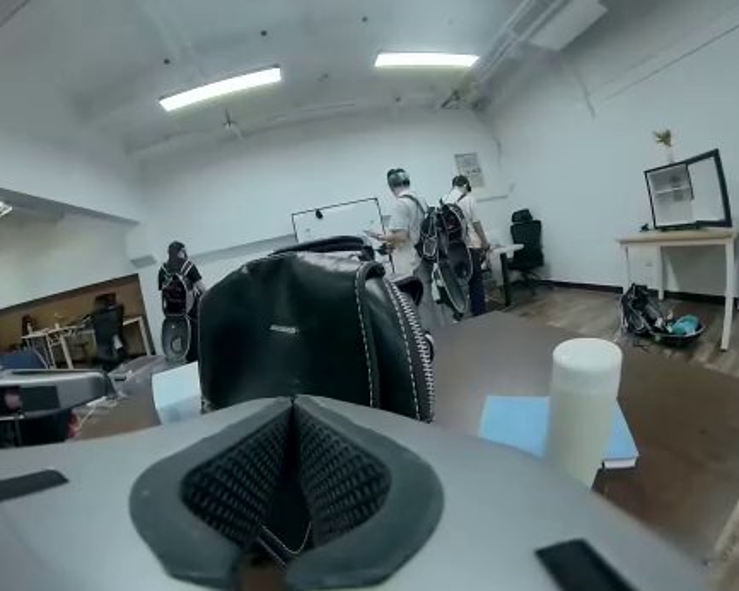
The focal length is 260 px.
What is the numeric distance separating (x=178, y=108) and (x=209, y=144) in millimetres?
800

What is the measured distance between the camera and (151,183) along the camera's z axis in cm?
276.3

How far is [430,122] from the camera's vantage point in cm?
373.2

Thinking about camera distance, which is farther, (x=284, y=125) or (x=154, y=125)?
(x=284, y=125)

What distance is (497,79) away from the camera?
129.97 inches

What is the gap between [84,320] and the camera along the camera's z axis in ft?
7.670

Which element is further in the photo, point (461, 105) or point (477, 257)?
point (461, 105)

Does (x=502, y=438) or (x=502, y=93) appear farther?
(x=502, y=93)

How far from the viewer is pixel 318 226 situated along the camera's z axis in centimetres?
337.3

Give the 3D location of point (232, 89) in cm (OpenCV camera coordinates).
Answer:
(-118.6, -195.7, 175.0)

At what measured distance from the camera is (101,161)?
1.805m

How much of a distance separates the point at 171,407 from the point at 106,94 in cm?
356.3

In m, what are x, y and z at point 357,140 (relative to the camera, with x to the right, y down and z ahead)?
(-0.088, -2.286, 3.480)

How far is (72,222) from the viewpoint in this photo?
2.349 metres

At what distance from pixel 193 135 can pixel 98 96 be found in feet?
4.512

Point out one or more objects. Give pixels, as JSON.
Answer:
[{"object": "backpack", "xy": [290, 332]}]

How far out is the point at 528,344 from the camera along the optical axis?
2.280 ft

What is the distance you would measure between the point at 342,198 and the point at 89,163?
11.111ft
